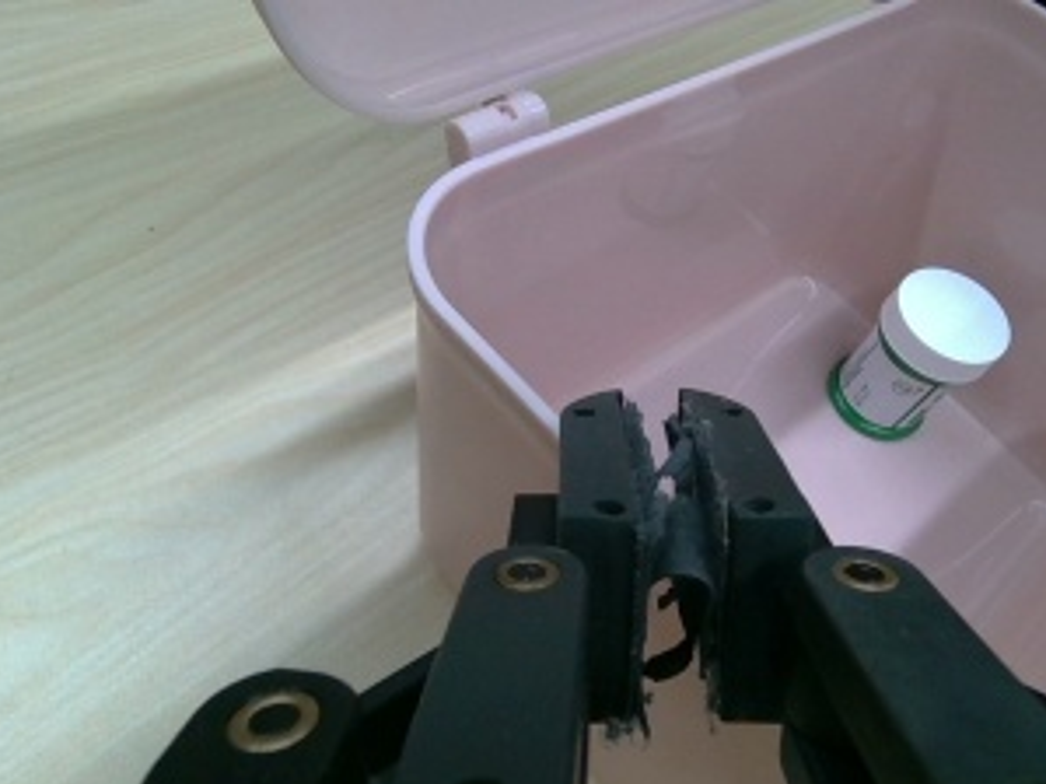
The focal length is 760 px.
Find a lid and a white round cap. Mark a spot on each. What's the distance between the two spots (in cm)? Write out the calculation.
Lid: pixel (411, 61), depth ≈ 14.2 cm
White round cap: pixel (946, 323), depth ≈ 24.7 cm
Gap in the image plane ≈ 15.4 cm
Depth gap = 24.7 − 14.2 = 10.5 cm
Straight-line distance = √(gap in the image plane² + depth gap²) = √(15.4² + 10.5²) = 18.6 cm
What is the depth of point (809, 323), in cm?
31.2
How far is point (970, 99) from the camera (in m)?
0.245
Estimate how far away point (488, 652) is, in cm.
6.1
